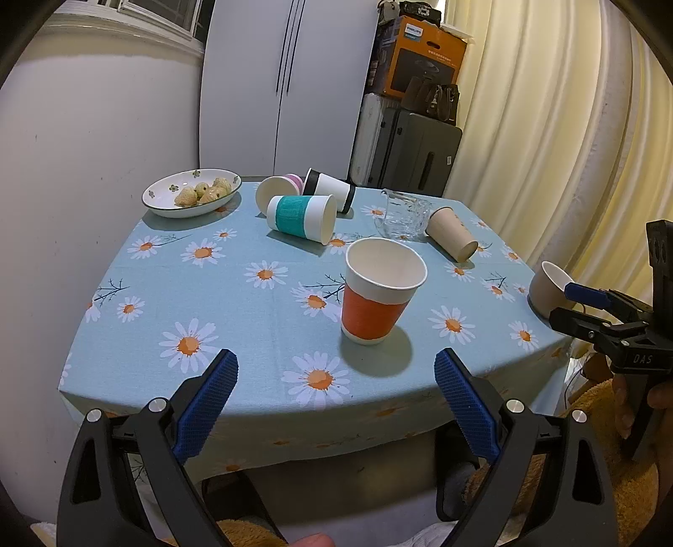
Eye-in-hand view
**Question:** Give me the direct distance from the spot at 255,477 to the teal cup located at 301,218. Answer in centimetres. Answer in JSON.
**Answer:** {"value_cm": 54.7}

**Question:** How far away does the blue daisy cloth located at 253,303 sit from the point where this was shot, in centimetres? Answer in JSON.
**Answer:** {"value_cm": 28.0}

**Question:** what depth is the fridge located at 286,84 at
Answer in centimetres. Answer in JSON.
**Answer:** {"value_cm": 118.2}

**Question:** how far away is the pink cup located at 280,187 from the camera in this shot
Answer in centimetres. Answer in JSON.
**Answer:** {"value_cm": 39.6}

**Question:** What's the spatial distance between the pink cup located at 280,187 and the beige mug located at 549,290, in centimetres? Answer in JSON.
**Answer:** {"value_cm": 47.2}

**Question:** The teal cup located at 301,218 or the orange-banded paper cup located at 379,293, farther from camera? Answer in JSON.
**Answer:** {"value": "teal cup"}

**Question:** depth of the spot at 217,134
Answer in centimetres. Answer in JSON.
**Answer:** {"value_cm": 127.8}

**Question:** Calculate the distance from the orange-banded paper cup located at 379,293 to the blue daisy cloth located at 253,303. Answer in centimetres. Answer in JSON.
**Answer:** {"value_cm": 14.9}

